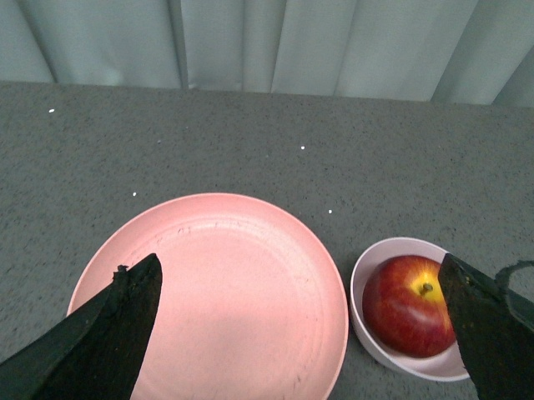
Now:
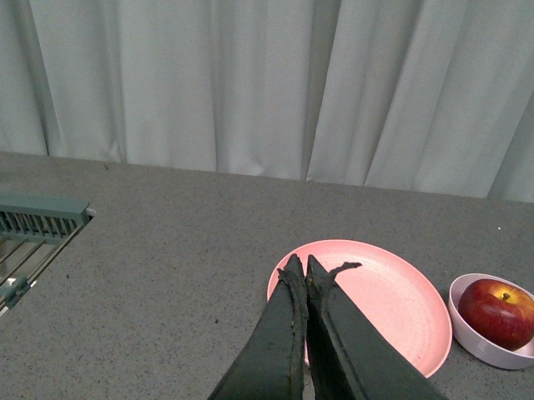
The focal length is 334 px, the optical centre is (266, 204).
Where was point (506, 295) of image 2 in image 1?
[426, 286]
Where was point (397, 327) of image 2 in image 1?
[277, 329]
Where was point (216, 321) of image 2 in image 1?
out of view
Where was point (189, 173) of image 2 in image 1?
[9, 87]
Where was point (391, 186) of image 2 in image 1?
[307, 91]
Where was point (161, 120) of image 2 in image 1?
out of view
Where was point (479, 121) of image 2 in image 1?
out of view
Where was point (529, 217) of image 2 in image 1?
[476, 127]
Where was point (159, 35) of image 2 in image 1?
out of view
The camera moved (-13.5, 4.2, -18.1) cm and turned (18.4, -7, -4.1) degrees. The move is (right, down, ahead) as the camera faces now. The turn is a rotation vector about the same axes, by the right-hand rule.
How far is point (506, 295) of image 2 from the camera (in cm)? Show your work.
Match in image 1: (426, 286)
Lens distortion: small
Corrected for the turn = (426, 286) rotated by (-18.4, 7, 4.1) degrees = (499, 444)
Disparity in y = 444 - 295 = 149 px
Pixels from centre = 444 - 204 = 240 px
Depth = (focal length * move down - pixels from centre * move ahead) / disparity = (334 * 4.2 - 240 * (-18.1)) / 149 = (1402.8 - (-4344)) / 149 = 5746.8 / 149 = 38.6 cm
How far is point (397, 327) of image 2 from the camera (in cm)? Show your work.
Match in image 1: (277, 329)
Lens distortion: small
Corrected for the turn = (277, 329) rotated by (-18.4, 7, 4.1) degrees = (310, 478)
Disparity in y = 478 - 327 = 151 px
Pixels from centre = 478 - 204 = 274 px
Depth = (focal length * move down - pixels from centre * move ahead) / disparity = (334 * 4.2 - 274 * (-18.1)) / 151 = (1402.8 - (-4959.4)) / 151 = 6362.2 / 151 = 42.1 cm
